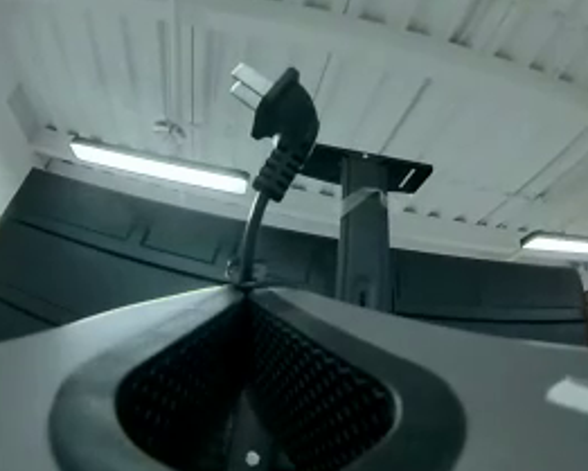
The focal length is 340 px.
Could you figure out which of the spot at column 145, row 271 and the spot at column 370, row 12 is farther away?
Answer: spot at column 370, row 12
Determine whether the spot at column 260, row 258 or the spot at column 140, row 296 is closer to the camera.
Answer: spot at column 140, row 296
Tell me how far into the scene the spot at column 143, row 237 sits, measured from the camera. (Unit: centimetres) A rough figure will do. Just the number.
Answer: 56
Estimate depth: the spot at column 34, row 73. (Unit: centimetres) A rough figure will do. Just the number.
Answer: 183
